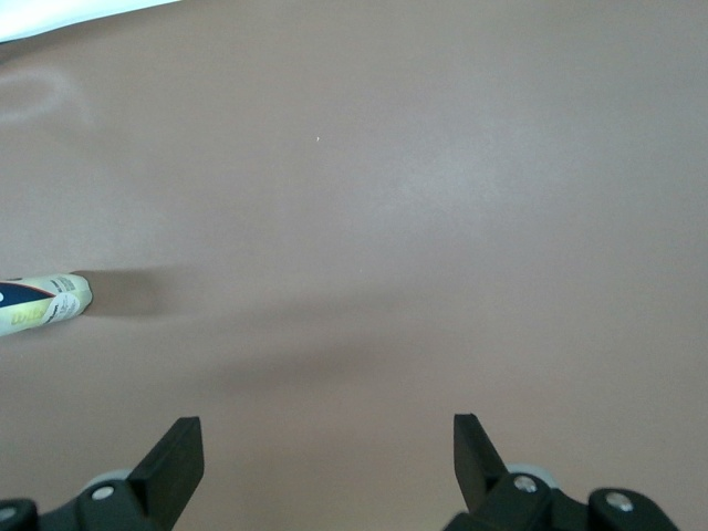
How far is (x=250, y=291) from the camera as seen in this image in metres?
0.67

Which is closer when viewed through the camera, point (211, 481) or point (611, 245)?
point (611, 245)

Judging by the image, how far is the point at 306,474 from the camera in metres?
0.69

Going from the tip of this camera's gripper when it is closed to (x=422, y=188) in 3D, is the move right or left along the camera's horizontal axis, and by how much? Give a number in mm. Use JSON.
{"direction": "right", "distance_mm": 108}

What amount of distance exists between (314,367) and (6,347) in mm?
527

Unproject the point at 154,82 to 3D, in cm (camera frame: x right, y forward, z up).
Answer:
(-31.1, 65.4, 28.5)

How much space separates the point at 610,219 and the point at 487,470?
0.62 metres

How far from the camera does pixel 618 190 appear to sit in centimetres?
61.7

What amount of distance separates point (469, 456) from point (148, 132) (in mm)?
696

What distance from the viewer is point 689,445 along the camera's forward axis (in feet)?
2.11

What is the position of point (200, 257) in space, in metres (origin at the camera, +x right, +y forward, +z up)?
(-0.246, 0.674, 0.016)

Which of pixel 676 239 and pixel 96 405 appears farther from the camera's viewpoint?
pixel 96 405

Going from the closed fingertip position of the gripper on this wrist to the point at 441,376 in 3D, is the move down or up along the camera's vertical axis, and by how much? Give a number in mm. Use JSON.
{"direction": "down", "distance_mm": 110}

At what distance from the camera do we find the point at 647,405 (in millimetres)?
642

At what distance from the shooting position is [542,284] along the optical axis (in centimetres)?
63.8

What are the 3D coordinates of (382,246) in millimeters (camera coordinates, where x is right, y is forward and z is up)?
(39, 651, 32)

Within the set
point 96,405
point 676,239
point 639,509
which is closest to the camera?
point 639,509

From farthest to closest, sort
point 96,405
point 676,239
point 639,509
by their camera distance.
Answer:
point 96,405 → point 676,239 → point 639,509

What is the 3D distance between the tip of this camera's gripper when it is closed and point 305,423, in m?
0.56

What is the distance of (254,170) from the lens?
65.5 cm

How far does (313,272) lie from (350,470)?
326 millimetres

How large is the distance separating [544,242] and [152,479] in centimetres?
62.3

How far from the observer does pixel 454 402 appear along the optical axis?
66.5 cm

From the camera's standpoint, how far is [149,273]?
68.3 cm

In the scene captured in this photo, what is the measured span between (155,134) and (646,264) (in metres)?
0.77

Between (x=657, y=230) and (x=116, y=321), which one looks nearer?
(x=657, y=230)

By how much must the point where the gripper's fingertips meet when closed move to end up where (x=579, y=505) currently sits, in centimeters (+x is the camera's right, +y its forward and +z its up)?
(6.5, -6.1, 0.2)
